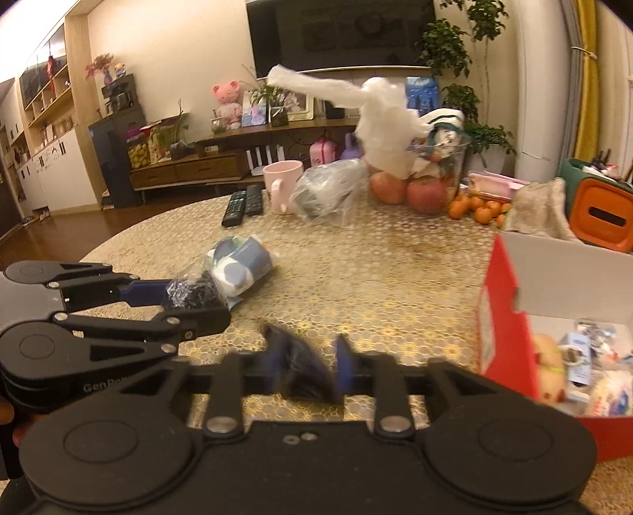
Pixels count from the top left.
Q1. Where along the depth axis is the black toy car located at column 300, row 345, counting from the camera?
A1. not in view

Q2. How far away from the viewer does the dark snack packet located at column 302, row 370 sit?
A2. 0.123 metres

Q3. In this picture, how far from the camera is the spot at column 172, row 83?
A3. 1.853 metres

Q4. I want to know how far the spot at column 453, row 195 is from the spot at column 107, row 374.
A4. 0.597 metres

